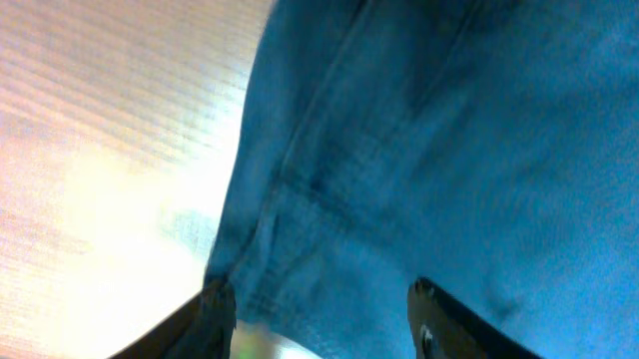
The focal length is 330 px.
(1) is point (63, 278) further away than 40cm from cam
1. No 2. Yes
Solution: 1.
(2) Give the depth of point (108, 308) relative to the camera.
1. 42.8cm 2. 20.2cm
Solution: 2.
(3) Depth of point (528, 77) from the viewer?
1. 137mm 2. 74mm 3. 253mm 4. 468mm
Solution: 1.
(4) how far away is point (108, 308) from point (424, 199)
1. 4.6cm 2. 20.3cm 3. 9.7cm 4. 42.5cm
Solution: 2.
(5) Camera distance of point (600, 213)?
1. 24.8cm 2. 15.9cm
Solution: 2.
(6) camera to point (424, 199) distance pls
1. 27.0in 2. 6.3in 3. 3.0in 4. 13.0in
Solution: 2.
